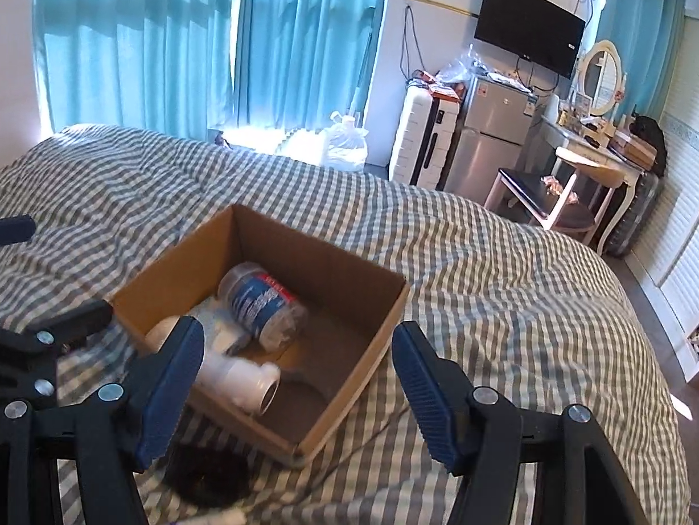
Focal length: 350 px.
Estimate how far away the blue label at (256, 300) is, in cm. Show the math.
Real span ~ 5.3 cm
Opposite edges: (238, 321), (271, 284)
Span in the image = sqrt((271 - 238)**2 + (321 - 284)**2) = 50 px
Depth = focal length * real span / span in the image = 350 * 5.3 / 50 = 37.1 cm
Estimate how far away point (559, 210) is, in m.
1.15
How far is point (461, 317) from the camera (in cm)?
40.1
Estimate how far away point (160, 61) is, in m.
1.35
